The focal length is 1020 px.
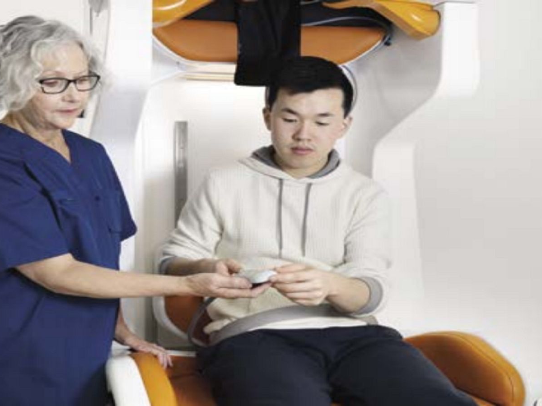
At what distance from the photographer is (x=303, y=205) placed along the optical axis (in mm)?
1857

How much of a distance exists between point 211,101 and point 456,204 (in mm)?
976

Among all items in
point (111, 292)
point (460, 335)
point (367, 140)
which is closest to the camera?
point (111, 292)

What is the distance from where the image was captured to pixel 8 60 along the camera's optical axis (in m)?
1.50

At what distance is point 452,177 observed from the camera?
287 centimetres

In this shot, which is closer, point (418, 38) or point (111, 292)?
point (111, 292)

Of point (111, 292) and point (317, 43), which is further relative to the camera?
point (317, 43)

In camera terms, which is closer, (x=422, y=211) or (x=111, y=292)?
(x=111, y=292)

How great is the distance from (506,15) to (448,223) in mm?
595

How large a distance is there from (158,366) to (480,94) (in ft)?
5.21

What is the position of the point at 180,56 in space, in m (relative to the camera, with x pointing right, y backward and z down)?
(-0.18, -1.99, -0.29)

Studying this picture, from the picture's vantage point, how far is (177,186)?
2.14 metres

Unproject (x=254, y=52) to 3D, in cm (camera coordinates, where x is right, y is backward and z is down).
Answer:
(-3, -201, -30)

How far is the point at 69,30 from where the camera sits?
1.56 m

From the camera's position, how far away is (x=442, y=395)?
1.56 metres

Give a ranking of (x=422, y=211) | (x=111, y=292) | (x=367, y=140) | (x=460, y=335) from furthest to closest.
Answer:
(x=422, y=211) > (x=367, y=140) > (x=460, y=335) > (x=111, y=292)

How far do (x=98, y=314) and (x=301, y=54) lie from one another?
0.73 meters

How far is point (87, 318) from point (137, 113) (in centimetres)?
40

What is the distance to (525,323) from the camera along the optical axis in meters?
2.92

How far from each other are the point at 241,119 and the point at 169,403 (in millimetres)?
875

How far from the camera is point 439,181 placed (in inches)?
113

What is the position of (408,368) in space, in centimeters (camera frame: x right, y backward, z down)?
(22, -165, 27)

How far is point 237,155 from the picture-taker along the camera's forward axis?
2.21 m
